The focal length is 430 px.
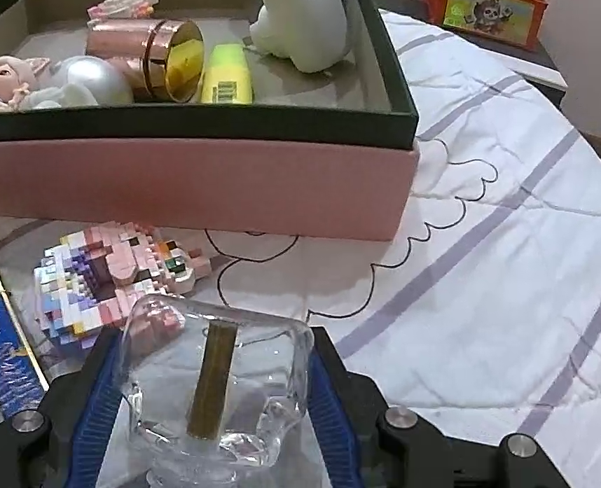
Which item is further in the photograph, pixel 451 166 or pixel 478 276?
pixel 451 166

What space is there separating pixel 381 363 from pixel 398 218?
0.182 ft

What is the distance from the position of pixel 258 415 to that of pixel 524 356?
0.106m

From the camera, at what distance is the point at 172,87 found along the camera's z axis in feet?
0.657

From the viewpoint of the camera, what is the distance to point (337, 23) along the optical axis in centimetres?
22.2

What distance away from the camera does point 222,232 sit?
0.172 meters

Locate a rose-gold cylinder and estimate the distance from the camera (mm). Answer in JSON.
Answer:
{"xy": [148, 52], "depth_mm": 185}

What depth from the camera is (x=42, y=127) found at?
0.131 meters

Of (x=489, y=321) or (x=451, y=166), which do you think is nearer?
(x=489, y=321)

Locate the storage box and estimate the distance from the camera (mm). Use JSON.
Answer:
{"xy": [135, 185], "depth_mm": 154}

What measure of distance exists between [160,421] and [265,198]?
0.298 ft

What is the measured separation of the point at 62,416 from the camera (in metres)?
0.071

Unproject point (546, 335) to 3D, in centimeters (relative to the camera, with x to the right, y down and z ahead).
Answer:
(9.9, 3.5, 14.8)

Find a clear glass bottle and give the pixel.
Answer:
(219, 381)

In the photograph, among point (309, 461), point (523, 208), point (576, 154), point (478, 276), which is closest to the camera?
point (309, 461)

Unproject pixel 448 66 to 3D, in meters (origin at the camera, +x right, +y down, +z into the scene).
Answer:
(0.105, -0.117, 0.265)

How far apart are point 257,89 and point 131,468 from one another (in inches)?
7.78

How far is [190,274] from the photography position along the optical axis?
14.5cm

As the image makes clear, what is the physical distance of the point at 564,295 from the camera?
159 mm

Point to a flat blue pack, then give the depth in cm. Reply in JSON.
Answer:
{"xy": [2, 353], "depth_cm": 11.7}

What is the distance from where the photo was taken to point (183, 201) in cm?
16.0
